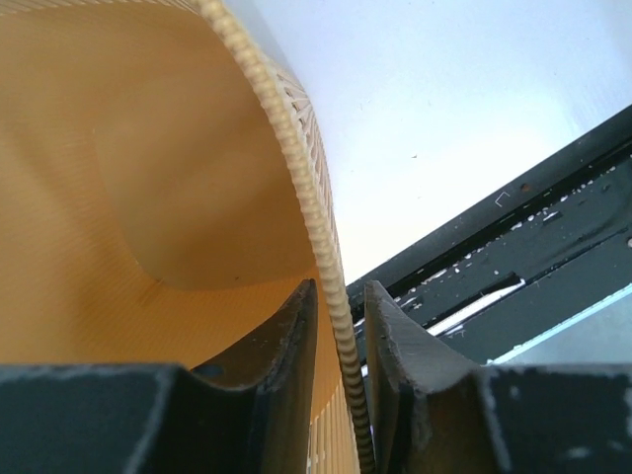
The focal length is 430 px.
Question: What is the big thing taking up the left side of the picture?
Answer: It looks like an orange-brown basket or bin with a ribbed, woven-looking rim.

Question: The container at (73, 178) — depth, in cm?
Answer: Maybe 34.5 cm.

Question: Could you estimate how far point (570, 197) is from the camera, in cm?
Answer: 37.4 cm, roughly.

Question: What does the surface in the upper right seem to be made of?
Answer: Smooth white plastic or painted board

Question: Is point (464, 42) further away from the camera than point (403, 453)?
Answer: Yes

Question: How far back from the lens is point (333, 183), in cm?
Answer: It's 38.7 cm away.

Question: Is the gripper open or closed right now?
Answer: The gripper is nearly closed, with its fingers on either side of a thin ribbed rim.

